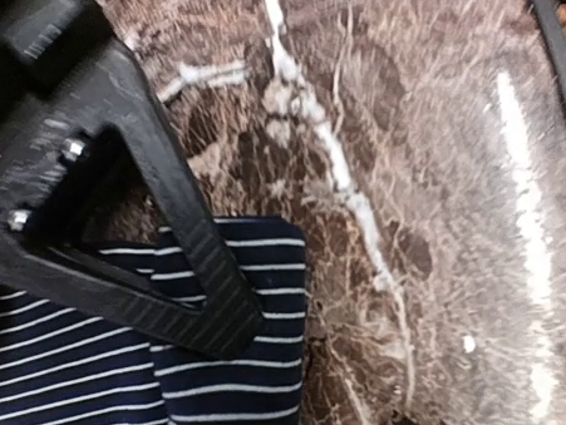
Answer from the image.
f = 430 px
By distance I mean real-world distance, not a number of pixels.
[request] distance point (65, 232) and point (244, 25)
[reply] 106 mm
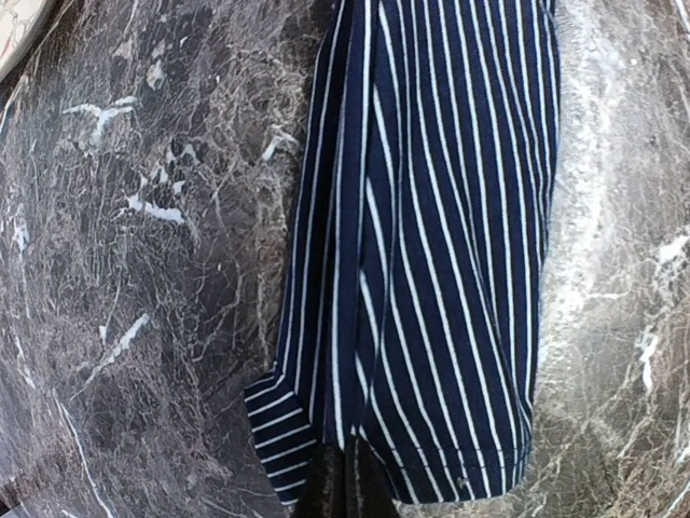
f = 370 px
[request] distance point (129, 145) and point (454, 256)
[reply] 164 mm
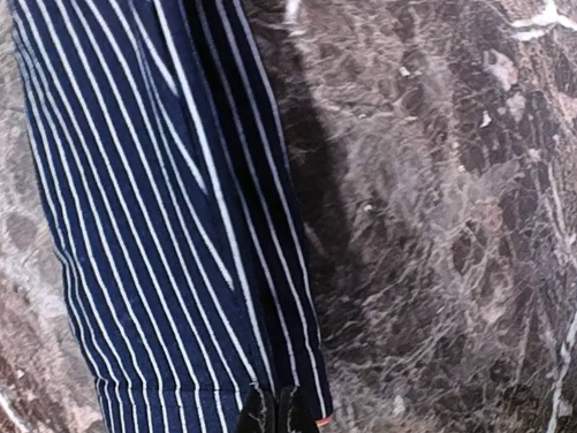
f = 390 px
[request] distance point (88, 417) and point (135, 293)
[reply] 67 mm
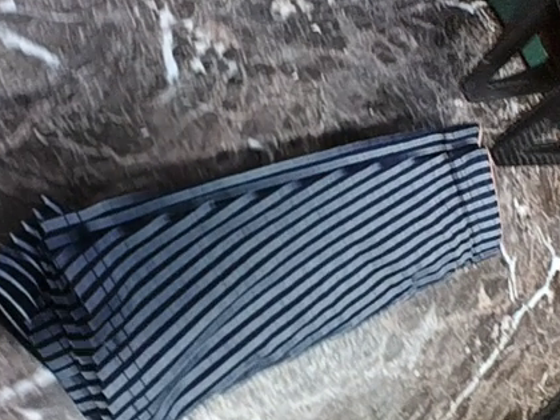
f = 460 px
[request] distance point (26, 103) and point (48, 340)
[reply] 103 mm
